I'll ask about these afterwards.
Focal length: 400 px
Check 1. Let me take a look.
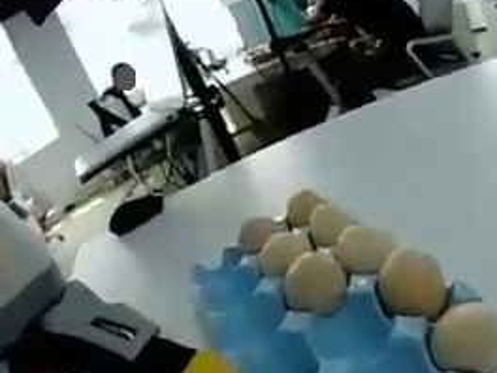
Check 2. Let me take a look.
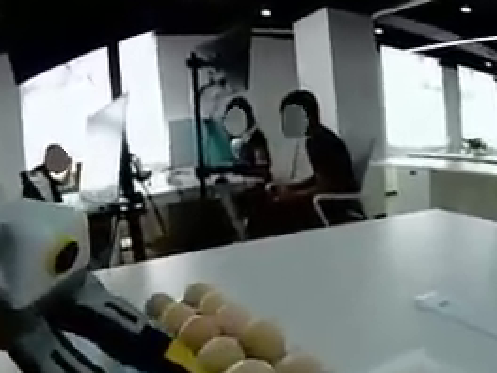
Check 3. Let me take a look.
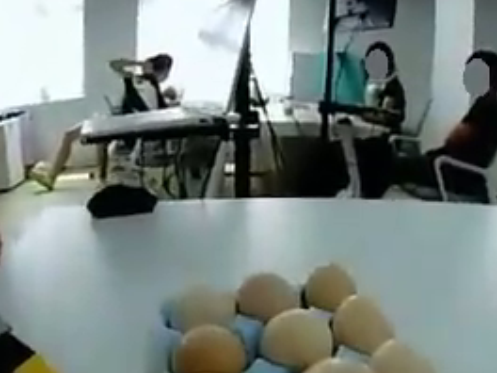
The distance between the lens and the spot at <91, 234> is 470 mm.
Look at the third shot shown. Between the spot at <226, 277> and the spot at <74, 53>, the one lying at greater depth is the spot at <74, 53>.
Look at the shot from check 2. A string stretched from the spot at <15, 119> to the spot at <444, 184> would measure 4569 mm.
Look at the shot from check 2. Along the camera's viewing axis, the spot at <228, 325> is 359 mm out.
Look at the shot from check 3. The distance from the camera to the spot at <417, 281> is 367 mm.
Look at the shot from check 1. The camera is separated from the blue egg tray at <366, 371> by 184 mm.
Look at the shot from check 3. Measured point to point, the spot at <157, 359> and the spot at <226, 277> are 131 mm apart.
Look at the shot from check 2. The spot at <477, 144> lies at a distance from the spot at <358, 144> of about 4498 mm.
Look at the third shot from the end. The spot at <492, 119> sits 483 mm from the camera.
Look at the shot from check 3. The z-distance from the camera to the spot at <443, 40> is 4008 mm.
